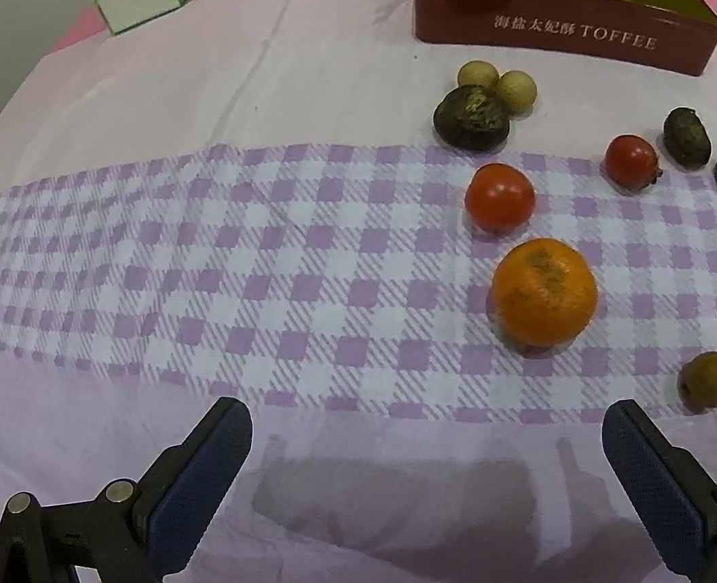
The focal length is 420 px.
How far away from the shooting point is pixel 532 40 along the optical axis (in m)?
0.268

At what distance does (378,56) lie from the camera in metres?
0.280

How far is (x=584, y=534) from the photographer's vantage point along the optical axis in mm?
140

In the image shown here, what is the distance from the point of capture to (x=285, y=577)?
0.155m

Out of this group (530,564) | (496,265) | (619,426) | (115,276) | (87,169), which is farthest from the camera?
(87,169)

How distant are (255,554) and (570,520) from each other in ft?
0.463

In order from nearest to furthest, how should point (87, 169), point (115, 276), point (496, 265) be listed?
point (496, 265) < point (115, 276) < point (87, 169)

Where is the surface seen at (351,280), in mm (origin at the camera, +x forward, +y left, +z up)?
(204, 3, 5)

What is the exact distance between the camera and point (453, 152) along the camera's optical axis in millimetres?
228

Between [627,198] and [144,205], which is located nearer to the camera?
[627,198]

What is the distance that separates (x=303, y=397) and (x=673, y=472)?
153 millimetres

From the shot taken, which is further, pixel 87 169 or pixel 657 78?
pixel 87 169

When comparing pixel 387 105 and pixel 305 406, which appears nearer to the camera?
pixel 305 406

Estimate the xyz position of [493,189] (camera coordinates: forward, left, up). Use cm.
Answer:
(18.7, -6.3, 4.8)

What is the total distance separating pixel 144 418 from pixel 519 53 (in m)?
0.348

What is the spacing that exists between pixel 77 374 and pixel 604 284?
0.303 metres

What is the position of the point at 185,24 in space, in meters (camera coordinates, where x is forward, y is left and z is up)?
(0.370, 0.206, 0.288)

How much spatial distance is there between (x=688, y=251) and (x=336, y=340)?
19.7 centimetres

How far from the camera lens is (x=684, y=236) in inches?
7.22

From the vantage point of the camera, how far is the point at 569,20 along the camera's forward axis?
248mm

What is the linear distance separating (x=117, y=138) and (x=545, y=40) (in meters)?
0.357

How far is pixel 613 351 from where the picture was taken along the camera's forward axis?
16.8cm

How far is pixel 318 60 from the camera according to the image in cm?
28.8
